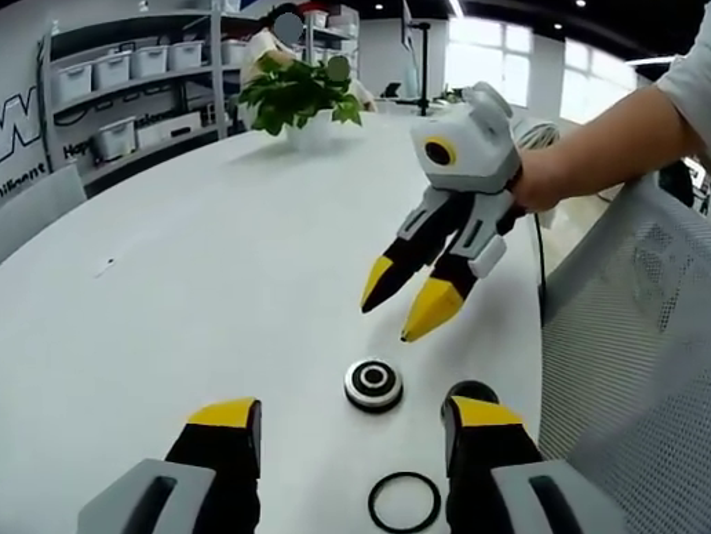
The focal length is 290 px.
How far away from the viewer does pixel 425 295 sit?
0.200 metres

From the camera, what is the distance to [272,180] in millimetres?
618

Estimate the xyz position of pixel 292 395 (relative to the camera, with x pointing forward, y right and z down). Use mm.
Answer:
(210, -50, 100)

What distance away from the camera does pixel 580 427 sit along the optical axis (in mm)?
161

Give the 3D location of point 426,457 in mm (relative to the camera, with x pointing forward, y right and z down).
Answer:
(166, 48, 131)

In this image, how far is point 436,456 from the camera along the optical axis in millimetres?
167

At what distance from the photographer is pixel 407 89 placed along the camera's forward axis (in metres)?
1.882

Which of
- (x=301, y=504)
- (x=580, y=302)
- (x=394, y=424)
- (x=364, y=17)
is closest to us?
(x=301, y=504)

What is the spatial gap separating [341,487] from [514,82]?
5.833 metres

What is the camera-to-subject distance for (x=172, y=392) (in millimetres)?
200

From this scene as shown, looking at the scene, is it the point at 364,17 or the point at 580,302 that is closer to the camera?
the point at 580,302

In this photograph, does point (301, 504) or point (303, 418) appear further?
point (303, 418)

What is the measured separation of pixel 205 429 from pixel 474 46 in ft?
19.559

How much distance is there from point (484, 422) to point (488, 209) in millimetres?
166

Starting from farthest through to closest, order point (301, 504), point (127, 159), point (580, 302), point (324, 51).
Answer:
1. point (324, 51)
2. point (127, 159)
3. point (580, 302)
4. point (301, 504)

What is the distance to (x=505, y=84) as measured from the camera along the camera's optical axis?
157.65 inches

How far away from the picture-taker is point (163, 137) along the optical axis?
191.3 cm

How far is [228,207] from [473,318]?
455mm

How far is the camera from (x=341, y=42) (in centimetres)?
373.0

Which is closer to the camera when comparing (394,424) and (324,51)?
(394,424)

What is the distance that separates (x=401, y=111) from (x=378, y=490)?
85.93 inches

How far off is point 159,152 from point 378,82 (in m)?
4.051

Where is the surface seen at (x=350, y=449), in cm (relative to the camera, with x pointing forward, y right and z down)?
(17.4, -0.4, 12.6)
